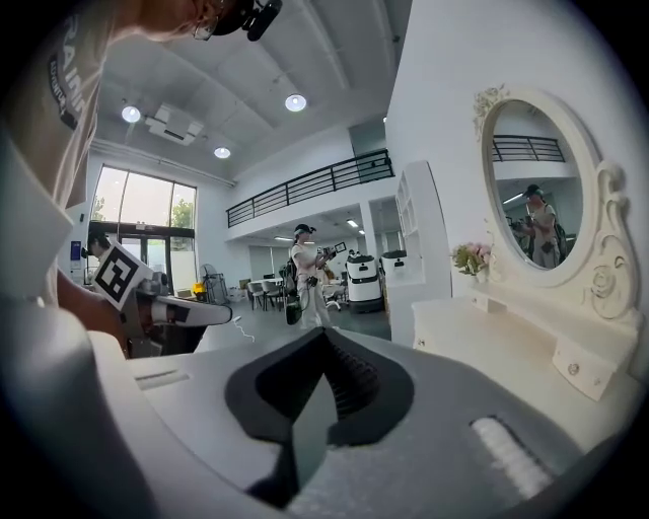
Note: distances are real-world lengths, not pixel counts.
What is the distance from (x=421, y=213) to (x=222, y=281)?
553.1 centimetres

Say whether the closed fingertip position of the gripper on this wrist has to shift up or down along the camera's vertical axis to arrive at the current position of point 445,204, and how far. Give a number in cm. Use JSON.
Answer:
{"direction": "up", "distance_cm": 44.4}

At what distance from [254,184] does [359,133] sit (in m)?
3.526

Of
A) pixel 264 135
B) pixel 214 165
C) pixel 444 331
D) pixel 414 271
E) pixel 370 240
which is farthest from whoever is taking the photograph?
pixel 214 165

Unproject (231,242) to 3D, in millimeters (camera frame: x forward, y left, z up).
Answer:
(5053, 3340, 371)

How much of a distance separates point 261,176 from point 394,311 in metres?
5.020

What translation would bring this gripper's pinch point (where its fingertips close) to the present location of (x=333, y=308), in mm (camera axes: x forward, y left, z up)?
(3155, -191, -1166)

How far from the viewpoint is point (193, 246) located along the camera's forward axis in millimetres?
4039

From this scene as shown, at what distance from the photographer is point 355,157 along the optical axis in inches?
129.88

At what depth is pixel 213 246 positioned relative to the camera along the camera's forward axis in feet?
14.581

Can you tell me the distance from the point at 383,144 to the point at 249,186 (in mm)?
4194

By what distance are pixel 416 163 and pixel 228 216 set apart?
225.04 inches

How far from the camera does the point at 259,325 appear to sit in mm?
2743

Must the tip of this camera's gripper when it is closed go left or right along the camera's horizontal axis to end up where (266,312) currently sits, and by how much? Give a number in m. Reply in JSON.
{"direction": "left", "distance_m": 1.448}

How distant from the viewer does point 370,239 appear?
320.4 cm

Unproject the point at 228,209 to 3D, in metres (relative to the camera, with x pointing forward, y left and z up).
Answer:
(4.886, 3.425, 1.564)

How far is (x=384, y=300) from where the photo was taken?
100.82 inches

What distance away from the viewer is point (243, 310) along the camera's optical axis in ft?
12.554

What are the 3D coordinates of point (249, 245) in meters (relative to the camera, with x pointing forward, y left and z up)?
(5.490, 2.821, 0.276)

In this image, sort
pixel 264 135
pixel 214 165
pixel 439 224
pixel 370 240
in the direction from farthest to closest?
pixel 214 165, pixel 264 135, pixel 370 240, pixel 439 224

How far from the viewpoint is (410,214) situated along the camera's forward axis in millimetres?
1430

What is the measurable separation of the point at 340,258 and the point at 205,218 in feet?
15.122

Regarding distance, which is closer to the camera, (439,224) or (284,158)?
(439,224)

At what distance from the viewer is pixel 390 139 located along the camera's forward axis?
2290 millimetres

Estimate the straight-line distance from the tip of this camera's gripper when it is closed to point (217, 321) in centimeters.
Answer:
16.1

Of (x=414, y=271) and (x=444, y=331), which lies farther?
(x=414, y=271)

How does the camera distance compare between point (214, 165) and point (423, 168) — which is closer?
point (423, 168)
